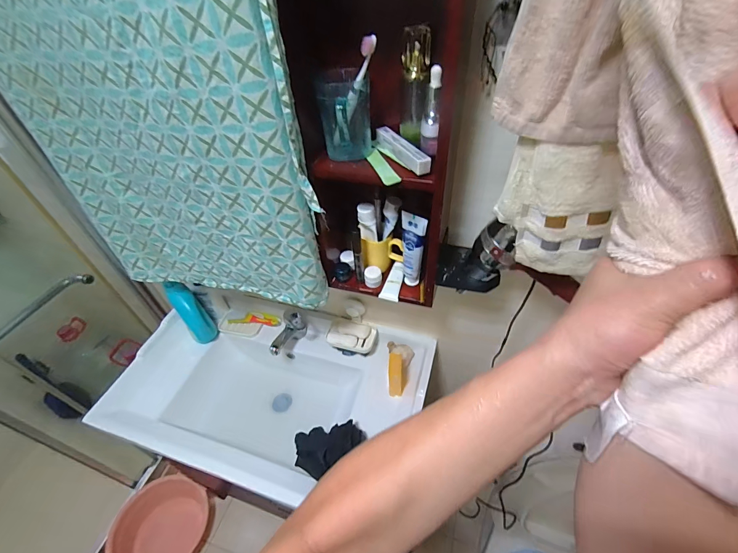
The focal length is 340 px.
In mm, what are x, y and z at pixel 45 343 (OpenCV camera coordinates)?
(-1362, 284, 1451)

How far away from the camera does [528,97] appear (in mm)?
351

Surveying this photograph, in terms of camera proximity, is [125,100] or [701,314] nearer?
[701,314]

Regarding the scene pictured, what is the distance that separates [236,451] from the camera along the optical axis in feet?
3.175

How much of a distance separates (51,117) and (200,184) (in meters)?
0.290

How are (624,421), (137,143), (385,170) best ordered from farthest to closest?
(137,143) → (385,170) → (624,421)

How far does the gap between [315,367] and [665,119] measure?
3.273 feet

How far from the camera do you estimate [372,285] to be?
0.708 metres

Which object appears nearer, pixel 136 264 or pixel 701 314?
pixel 701 314

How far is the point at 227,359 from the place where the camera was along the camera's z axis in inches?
40.17

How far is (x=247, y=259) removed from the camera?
681mm

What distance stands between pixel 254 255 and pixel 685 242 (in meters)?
0.616

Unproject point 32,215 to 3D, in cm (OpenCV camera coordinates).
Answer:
(-125.7, -22.9, 128.7)

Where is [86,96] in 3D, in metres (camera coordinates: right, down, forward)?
(-0.452, -0.287, 0.552)

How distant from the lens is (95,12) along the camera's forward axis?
44.0cm

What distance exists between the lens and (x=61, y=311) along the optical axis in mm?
1448

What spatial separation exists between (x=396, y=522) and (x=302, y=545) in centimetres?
6.9

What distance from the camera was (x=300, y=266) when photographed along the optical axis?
64.3 centimetres

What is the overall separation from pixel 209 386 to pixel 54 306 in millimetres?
962

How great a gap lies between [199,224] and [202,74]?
29.5 centimetres

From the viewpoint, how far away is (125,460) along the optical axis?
1778 mm

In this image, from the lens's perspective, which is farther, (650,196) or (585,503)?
(585,503)

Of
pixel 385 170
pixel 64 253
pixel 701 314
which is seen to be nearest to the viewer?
pixel 701 314
